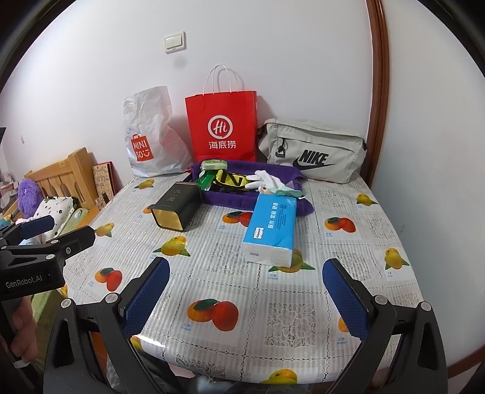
Were the blue tissue pack and the grey Nike bag located at [324, 153] placed side by side, the wider one would be the grey Nike bag.
In this photo, the way the grey Nike bag located at [324, 153] must go, left or right, to reach the red bag located at [223, 122] is left.
Judged by distance to the camera, the grey Nike bag located at [324, 153] versus the blue tissue pack is farther.
Camera depth of the red bag located at [223, 122] relative to the blue tissue pack: farther.
The way the red bag located at [223, 122] must go, vertically in the frame, to land at the blue tissue pack is down.
